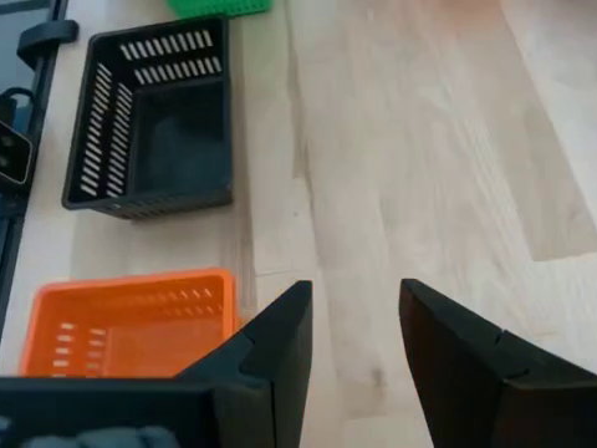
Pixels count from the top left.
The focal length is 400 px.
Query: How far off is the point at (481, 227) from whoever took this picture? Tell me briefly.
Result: Maybe 27.0 centimeters.
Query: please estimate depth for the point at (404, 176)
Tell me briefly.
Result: I'd say 29.4 centimeters.
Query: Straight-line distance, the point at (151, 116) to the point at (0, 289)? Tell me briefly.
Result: My estimate is 17.6 centimeters.
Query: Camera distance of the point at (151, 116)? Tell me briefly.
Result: 35.1 centimeters, roughly.
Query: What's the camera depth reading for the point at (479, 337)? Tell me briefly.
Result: It's 6.9 centimeters away.
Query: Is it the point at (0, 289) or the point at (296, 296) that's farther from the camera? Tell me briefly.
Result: The point at (0, 289) is farther.
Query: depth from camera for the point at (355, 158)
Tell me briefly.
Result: It's 30.6 centimeters away.
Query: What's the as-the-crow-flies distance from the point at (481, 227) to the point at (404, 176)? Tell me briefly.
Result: 6.5 centimeters
